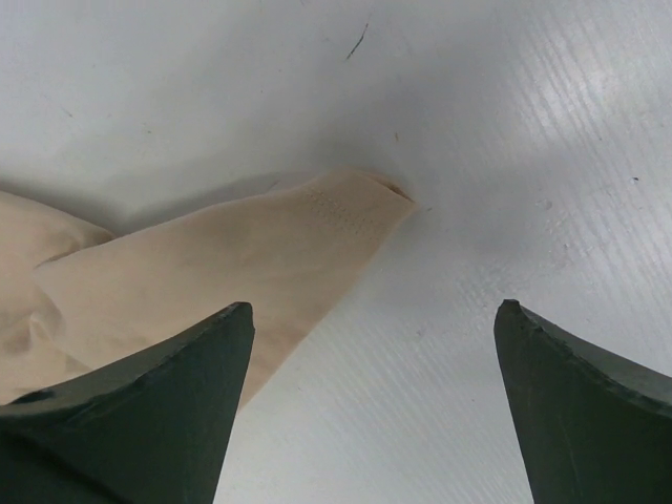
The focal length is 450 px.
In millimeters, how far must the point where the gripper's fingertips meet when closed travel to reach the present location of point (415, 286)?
46

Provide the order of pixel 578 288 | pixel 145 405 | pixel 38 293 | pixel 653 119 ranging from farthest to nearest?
pixel 38 293 → pixel 578 288 → pixel 653 119 → pixel 145 405

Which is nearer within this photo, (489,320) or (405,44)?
(405,44)

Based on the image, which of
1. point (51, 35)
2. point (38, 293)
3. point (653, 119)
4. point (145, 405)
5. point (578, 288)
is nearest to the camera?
point (145, 405)

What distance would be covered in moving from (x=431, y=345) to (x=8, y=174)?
213 millimetres

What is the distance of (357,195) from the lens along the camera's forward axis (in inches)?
7.01

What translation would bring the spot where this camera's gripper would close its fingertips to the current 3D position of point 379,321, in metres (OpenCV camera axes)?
(0.008, 0.012, 0.051)

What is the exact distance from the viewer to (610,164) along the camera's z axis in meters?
0.15

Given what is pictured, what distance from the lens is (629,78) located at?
14.2 centimetres

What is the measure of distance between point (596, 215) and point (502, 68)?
64mm

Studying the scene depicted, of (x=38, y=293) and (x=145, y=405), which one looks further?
(x=38, y=293)

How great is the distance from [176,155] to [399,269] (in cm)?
10.6

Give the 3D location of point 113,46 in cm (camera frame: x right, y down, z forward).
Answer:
(-8.9, -8.3, 19.0)

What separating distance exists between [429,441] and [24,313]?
215 mm

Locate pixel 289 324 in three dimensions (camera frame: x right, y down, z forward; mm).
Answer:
(-21, 33, 207)

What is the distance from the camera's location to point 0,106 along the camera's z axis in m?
0.21

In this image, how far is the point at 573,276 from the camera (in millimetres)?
169

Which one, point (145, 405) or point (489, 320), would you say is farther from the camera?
point (489, 320)

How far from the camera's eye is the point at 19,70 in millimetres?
206

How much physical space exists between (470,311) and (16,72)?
21.9 cm

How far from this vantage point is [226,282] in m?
0.20

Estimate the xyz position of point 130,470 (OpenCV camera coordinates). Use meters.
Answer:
(-0.034, 0.037, 0.078)

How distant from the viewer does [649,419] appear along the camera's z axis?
0.06 metres

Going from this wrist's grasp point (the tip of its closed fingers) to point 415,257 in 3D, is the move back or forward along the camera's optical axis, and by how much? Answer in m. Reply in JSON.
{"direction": "forward", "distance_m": 0.036}

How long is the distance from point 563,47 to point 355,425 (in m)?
0.18

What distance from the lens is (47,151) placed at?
0.22m

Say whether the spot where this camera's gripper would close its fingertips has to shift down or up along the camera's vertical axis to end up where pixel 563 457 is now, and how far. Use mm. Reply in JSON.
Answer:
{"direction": "down", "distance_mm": 25}
